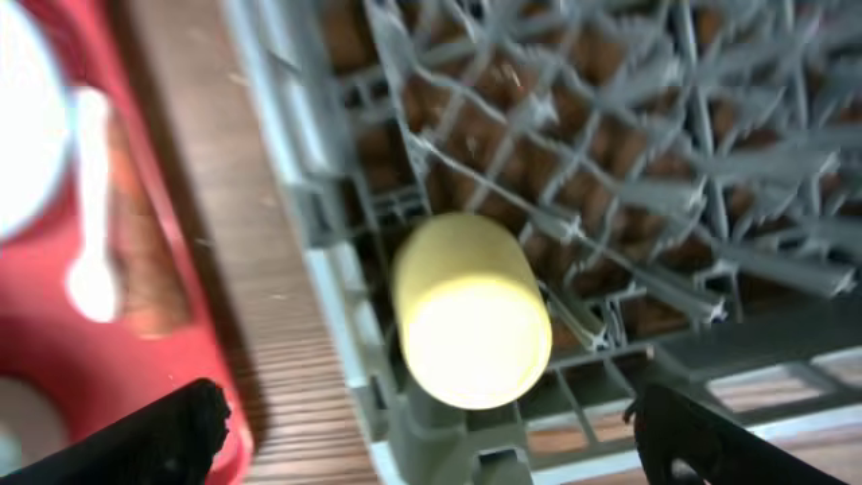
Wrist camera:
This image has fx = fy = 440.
gripper pushed 0.3 metres where it points... still short of the rack at <754, 162>?
No
need to line the fingers up with the cup at <472, 313>, which way, left or right?
Right
Compute the up-down displacement of the rack at <754, 162> from the gripper's pointing axis in the gripper frame. Answer in m.
Up: 0.008 metres
Where's the rack at <754, 162> relative to the claw, left or right?
Right
